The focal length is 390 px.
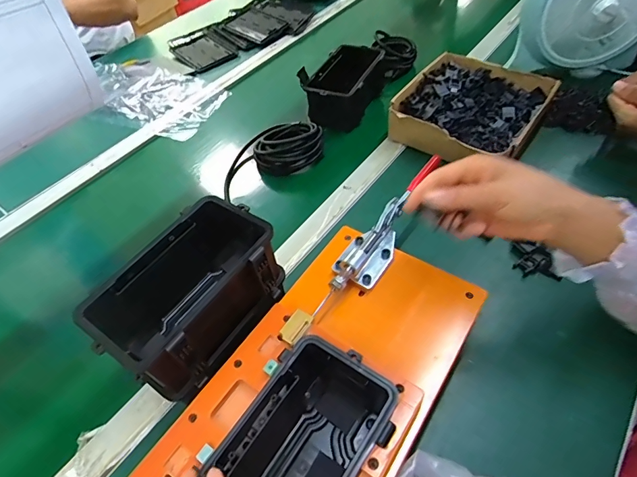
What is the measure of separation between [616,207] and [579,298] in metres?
0.164

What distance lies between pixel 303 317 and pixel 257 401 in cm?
8.3

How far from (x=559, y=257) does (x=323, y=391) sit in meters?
0.274

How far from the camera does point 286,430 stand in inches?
14.97

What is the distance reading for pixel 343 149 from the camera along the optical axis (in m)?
0.753

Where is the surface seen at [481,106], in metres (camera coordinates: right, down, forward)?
(0.282, -0.229, 0.681)

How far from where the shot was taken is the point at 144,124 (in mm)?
803

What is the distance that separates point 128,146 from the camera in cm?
76.8

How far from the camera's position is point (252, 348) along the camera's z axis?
1.196 feet

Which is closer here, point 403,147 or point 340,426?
point 340,426

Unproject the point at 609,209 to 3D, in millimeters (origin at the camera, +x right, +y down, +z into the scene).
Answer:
(250, -25, 338)

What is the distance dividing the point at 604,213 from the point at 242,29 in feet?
3.095

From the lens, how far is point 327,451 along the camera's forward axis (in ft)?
1.202

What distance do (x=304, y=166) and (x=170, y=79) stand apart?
0.431 metres

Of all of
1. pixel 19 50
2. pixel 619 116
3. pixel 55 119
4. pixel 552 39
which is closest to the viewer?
pixel 19 50

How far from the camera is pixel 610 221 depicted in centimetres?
33.5

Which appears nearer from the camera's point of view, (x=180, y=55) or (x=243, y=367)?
(x=243, y=367)

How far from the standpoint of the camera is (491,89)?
2.298 ft

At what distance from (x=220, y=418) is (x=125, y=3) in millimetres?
1164

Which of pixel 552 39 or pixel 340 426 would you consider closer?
pixel 340 426

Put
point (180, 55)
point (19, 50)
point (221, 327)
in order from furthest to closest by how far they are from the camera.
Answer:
point (180, 55), point (221, 327), point (19, 50)

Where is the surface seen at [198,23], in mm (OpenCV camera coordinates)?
(-349, -623, 1142)

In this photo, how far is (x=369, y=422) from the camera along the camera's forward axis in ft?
1.240
